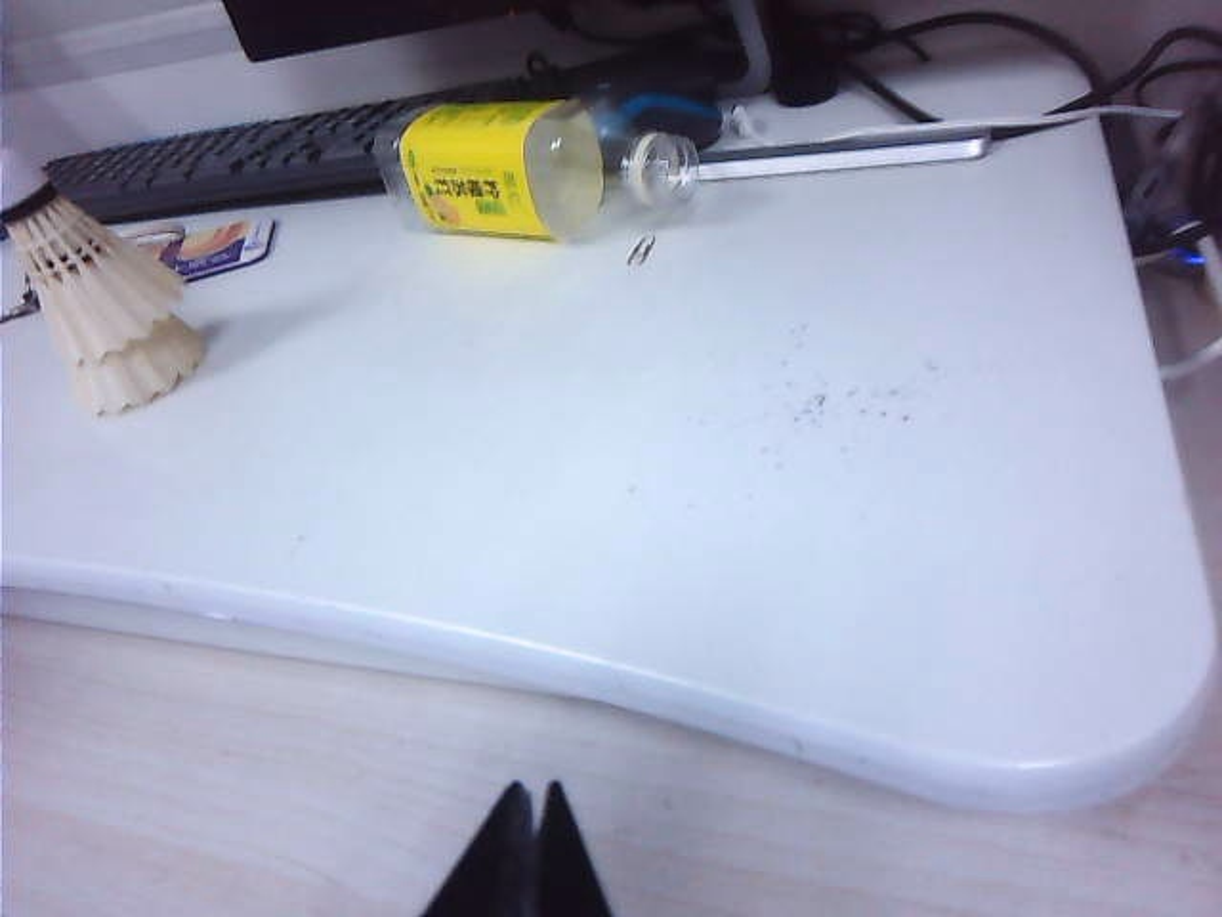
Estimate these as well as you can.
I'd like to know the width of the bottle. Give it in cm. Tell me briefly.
About 6.3 centimetres across.
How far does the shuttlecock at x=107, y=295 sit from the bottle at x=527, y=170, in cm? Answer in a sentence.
I'd say 18.9 centimetres.
